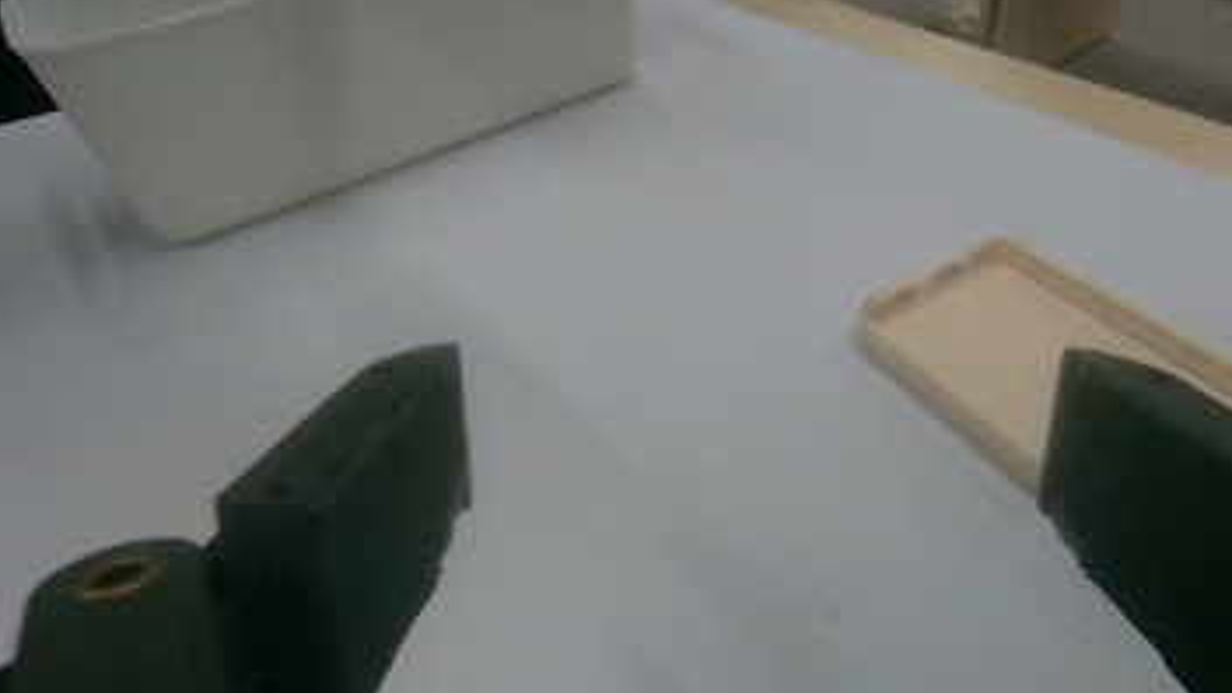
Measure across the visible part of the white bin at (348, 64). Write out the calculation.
Physical size ≈ 25.5 cm
Opposite edges: (72, 120), (630, 1)
Size in pixels = √((630 - 72)² + (120 - 1)²) = 571 px
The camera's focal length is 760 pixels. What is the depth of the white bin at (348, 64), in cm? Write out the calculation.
Distance = focal length × physical size / size in pixels = 760 × 25.5 / 571 = 33.9 cm
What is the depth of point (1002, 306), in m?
0.280
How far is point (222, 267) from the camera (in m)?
0.327
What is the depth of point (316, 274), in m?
0.320
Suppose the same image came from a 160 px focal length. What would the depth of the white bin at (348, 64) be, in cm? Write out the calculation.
Distance = focal length × physical size / size in pixels = 160 × 25.5 / 571 = 7.1 cm
